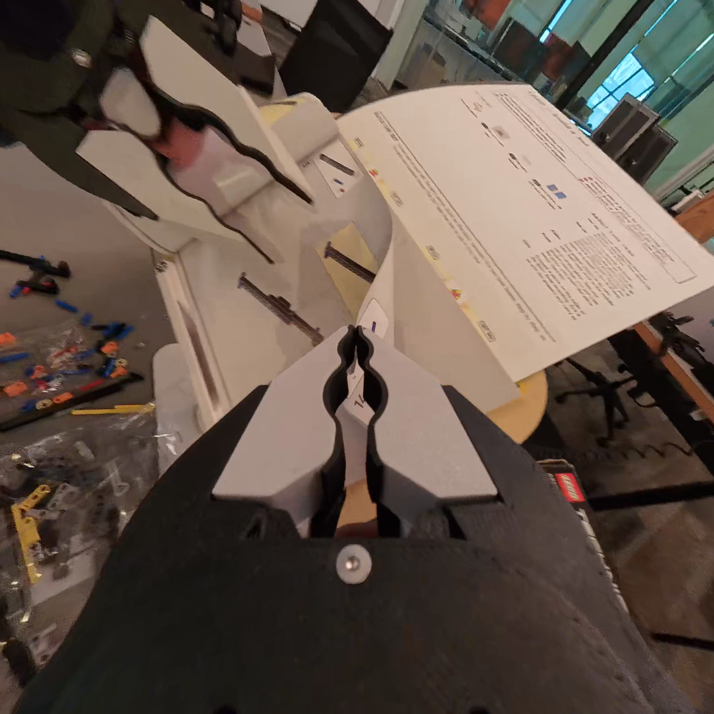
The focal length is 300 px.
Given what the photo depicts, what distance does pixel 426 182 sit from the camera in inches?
9.85

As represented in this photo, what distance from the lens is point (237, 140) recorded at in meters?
0.165

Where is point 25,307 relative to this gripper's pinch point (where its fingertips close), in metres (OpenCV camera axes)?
(-0.407, -0.045, 0.214)

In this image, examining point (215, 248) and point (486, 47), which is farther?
point (486, 47)

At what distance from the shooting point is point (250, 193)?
0.903 ft

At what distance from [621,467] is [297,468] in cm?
266.8

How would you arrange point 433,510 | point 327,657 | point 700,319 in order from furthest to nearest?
point 700,319, point 433,510, point 327,657

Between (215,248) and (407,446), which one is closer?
(407,446)

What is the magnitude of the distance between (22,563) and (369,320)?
37.0 centimetres

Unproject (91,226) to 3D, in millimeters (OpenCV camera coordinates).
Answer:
(-409, -201, 461)

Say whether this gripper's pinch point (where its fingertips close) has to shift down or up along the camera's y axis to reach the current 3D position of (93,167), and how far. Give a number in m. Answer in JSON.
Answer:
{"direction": "up", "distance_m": 0.080}

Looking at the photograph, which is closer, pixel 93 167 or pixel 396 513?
pixel 396 513

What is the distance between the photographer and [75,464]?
311mm

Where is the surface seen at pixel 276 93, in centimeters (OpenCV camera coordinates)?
(-27.9, -91.0, 103.5)

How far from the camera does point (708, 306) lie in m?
1.073

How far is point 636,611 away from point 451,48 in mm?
5829

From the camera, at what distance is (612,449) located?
2.028m

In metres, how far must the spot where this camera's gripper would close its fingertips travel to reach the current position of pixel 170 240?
0.221

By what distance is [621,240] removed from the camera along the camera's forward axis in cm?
24.3

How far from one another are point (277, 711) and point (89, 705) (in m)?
0.023

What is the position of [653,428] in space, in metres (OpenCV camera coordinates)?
(2.429, 0.589, 2.450)

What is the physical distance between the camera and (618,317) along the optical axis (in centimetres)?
20.9

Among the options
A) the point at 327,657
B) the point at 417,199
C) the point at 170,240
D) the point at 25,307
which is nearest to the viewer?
the point at 327,657

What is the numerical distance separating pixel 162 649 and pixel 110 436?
0.394 meters

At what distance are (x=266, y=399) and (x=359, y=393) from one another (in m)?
0.107

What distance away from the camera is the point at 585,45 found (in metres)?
4.089

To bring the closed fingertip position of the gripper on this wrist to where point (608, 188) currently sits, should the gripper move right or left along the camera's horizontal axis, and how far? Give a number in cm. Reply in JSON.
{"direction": "right", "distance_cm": 22.6}
